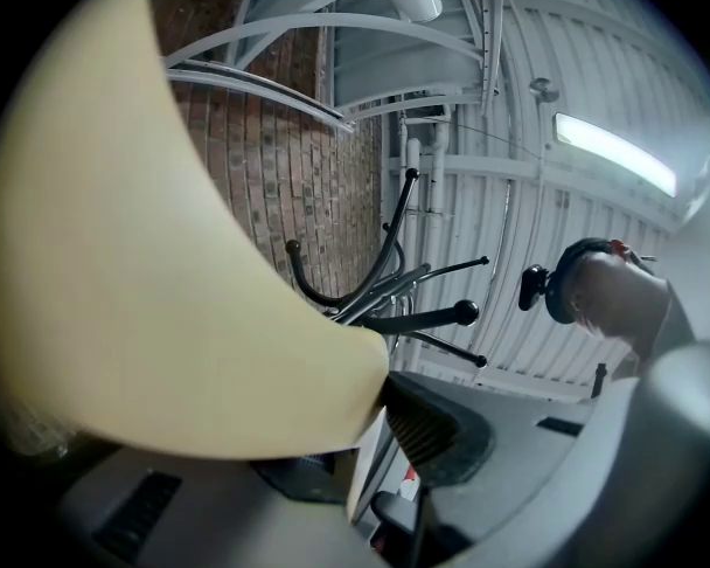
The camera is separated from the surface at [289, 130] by 21 inches.
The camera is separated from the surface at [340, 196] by 35 inches.
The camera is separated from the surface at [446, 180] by 50 inches.
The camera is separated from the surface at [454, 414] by 2 inches.
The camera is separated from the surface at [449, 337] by 70 inches.
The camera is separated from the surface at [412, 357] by 65 inches.
